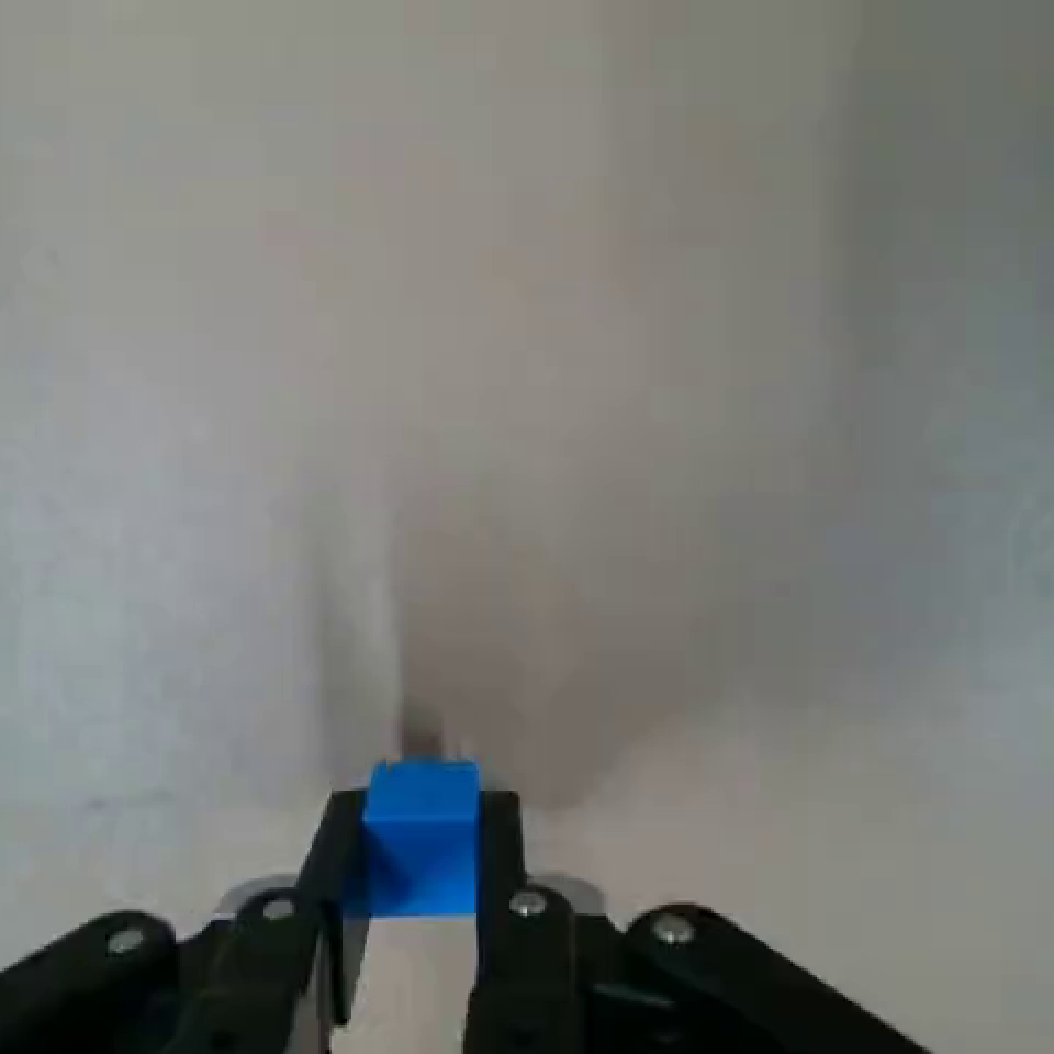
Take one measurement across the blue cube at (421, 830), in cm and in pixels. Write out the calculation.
Actual size ≈ 2.5 cm
Edge pixels: (421, 763), (421, 916)
Size in the image = 916 - 763 = 153 px
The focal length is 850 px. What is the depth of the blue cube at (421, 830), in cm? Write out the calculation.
Depth = focal length × actual size / size in the image = 850 × 2.5 / 153 = 13.9 cm
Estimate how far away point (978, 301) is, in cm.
15.6
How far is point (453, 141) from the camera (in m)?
0.15
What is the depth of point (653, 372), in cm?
16.0
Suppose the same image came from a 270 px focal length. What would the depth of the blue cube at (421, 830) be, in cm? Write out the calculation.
Depth = focal length × actual size / size in the image = 270 × 2.5 / 153 = 4.4 cm
